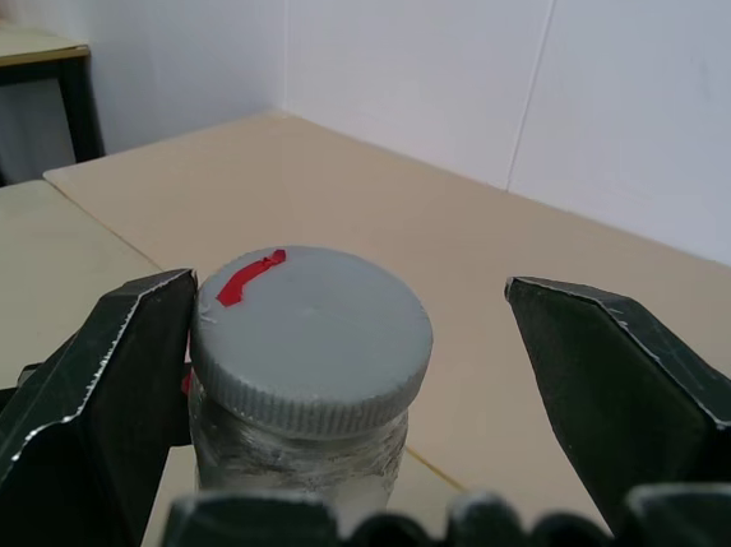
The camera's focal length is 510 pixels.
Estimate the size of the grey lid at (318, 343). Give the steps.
True size: about 3.9 cm
Opposite edges: (194, 321), (426, 363)
Apparent size = sqrt((426 - 194)^2 + (363 - 321)^2) = 236 px
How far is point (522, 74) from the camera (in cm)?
55.4
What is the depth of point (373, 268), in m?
0.10
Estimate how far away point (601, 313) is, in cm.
7.2
